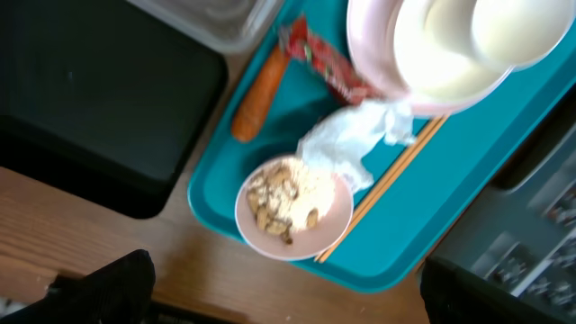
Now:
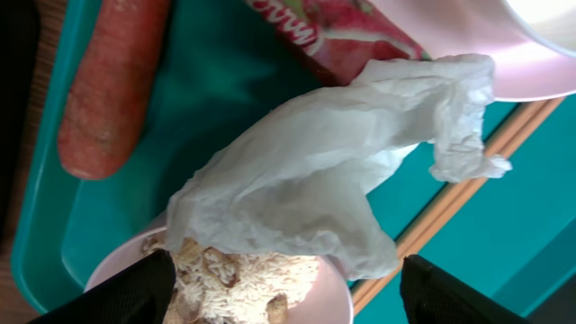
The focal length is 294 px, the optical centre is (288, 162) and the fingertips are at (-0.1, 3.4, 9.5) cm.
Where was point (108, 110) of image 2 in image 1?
[259, 112]
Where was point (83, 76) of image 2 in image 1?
[250, 98]
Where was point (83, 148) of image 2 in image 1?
[246, 127]
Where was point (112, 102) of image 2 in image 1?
[261, 109]
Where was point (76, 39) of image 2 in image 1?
[247, 83]
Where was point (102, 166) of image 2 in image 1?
[250, 135]
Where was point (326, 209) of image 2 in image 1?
[346, 154]
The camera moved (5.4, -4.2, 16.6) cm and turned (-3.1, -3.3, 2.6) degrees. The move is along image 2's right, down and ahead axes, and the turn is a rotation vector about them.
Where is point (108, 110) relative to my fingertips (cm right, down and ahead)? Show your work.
Match in image 1: (259, 112)
Lens distortion: small
Corrected for the turn = (259, 112) rotated by (3.1, 3.3, -2.6) degrees = (273, 97)
Shift in x = 273 - 108 = 165 px
Pixels from centre = 273 - 288 = -15 px
Depth = (focal length * move right - pixels from centre * move ahead) / shift = (294 * 5.4 - (-15) * 16.6) / 165 = (1587.6 - (-249)) / 165 = 1836.6 / 165 = 11.1 cm
Right of the camera = (x - centre x) * depth / focal length = (108 - 288) * 11.1 / 294 = -6.8 cm
Down from the camera = (y - centre y) * depth / focal length = (110 - 162) * 11.1 / 294 = -2.0 cm
From the fingertips = (right, down, depth) - fingertips = (-6.8, -2.0, 11.1) - (-0.1, 3.4, 9.5) = (-6.7, -5.4, 1.6) cm
Between the fingers? no
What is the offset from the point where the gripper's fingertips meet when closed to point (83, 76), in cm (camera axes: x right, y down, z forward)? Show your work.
Match in image 1: (250, 98)
Lens distortion: small
Corrected for the turn = (250, 98) rotated by (3.1, 3.3, -2.6) degrees = (263, 83)
Shift in x = 263 - 83 = 180 px
Pixels from centre = 263 - 288 = -25 px
Depth = (focal length * move right - pixels from centre * move ahead) / shift = (294 * 5.4 - (-25) * 16.6) / 180 = (1587.6 - (-415)) / 180 = 2002.6 / 180 = 11.1 cm
Right of the camera: about -7.9 cm
Down from the camera: about -3.3 cm
From the fingertips = (right, down, depth) - fingertips = (-7.9, -3.3, 11.1) - (-0.1, 3.4, 9.5) = (-7.8, -6.7, 1.6) cm
Between the fingers? no
